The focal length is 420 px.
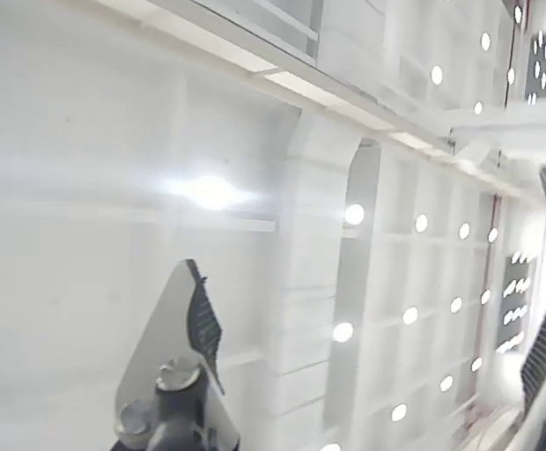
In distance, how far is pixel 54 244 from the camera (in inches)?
165.40

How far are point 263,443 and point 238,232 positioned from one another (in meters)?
2.848

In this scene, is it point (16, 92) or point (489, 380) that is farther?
point (489, 380)

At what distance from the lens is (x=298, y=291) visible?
18.489 feet

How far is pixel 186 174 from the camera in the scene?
190.52 inches

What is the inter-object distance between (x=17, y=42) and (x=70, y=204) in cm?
138.9

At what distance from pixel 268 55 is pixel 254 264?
243.5cm

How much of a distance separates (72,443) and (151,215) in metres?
2.411

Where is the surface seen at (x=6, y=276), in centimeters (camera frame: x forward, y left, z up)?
(399.5, 226.2, -42.5)

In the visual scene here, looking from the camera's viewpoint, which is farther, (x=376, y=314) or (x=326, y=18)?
(x=376, y=314)

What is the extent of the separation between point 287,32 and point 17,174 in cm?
335.0

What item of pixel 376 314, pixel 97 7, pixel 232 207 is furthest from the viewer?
pixel 376 314

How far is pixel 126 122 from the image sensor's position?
443.5 cm

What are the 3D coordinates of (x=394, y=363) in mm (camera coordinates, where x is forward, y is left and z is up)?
(6808, -2079, -2287)

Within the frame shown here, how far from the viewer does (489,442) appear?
22.753ft

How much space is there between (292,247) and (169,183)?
169.4 cm

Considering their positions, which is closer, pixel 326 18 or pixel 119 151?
pixel 119 151

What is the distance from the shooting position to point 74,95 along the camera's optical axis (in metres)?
4.168

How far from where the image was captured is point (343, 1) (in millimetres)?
5375

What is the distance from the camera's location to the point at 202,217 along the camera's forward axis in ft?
16.383

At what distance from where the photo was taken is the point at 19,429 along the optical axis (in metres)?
4.097

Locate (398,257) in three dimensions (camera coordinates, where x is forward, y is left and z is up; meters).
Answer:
(6.673, -2.085, -0.478)

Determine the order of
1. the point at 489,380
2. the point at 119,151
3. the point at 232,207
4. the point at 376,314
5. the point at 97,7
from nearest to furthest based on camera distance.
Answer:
the point at 97,7 → the point at 119,151 → the point at 232,207 → the point at 376,314 → the point at 489,380
